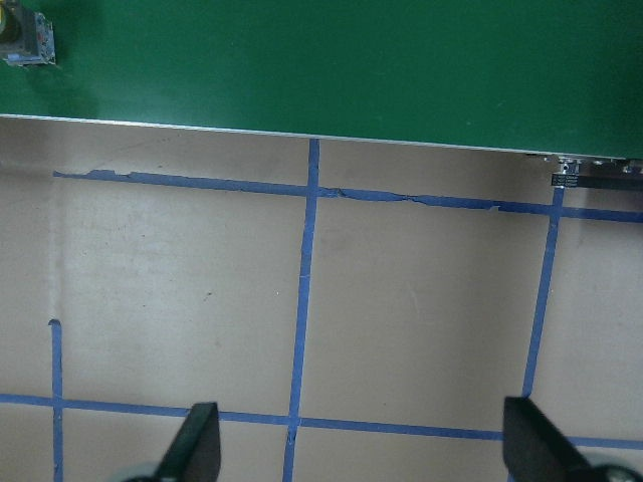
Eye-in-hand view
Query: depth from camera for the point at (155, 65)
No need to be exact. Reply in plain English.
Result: Looking through the camera, the point at (155, 65) is about 37 cm away.
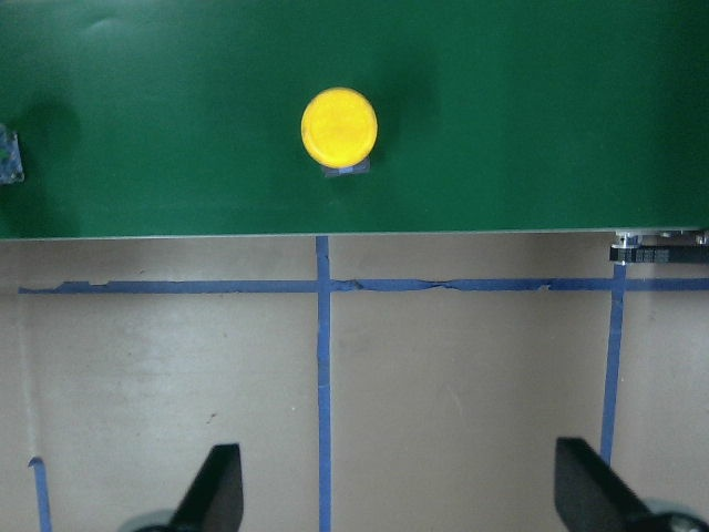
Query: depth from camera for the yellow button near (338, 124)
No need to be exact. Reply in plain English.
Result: Looking through the camera, the yellow button near (338, 124) is about 30 cm away.
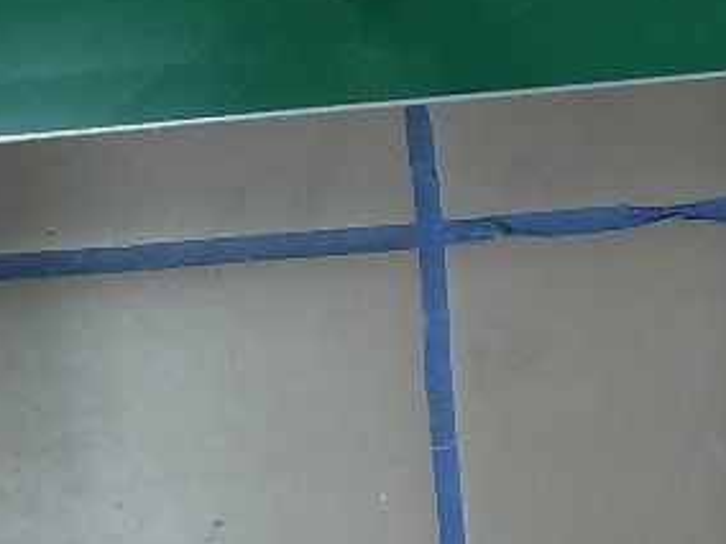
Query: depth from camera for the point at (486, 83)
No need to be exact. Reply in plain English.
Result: Looking through the camera, the point at (486, 83) is about 38 cm away.
